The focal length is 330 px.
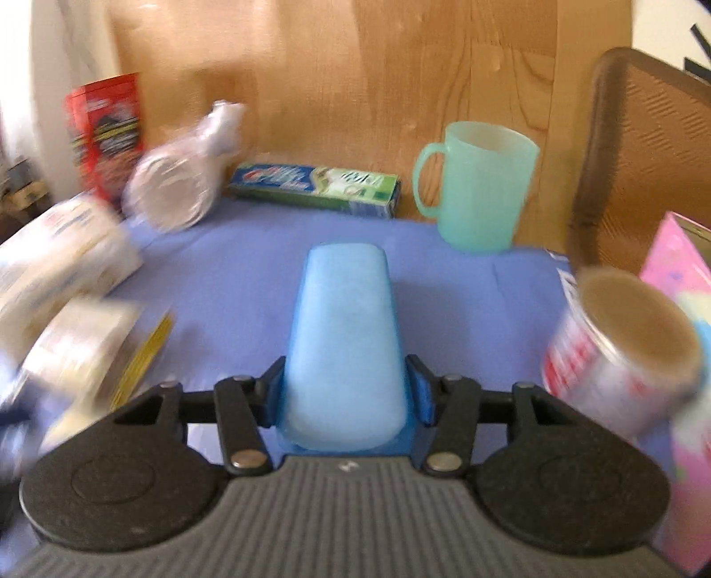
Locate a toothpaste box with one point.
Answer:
(315,189)

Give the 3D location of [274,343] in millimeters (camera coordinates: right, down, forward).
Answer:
(-39, 30, 175)

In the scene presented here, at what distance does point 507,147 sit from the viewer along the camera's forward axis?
23.5cm

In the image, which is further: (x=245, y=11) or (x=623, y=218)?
(x=245, y=11)

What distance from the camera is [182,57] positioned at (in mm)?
346

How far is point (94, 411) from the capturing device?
0.121 meters

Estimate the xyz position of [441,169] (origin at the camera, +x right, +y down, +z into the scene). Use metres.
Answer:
(0.084, -0.103, 0.272)

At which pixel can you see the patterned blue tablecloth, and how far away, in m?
(249, 284), 0.220 m

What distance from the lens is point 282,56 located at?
314 mm

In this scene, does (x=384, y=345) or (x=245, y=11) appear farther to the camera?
(x=245, y=11)

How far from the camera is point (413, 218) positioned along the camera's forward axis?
0.311m

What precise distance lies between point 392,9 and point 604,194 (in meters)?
0.278

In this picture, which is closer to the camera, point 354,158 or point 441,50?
point 441,50

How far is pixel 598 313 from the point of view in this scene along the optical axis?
11.4 cm

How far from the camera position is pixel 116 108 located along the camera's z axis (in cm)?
27.4

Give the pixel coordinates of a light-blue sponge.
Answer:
(344,337)

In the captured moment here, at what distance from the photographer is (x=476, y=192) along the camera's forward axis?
235 millimetres

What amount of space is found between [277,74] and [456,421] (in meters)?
0.399

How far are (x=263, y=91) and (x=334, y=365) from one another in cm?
36.9

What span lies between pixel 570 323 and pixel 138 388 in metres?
0.213

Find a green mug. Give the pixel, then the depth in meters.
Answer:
(478, 187), 0.233 meters
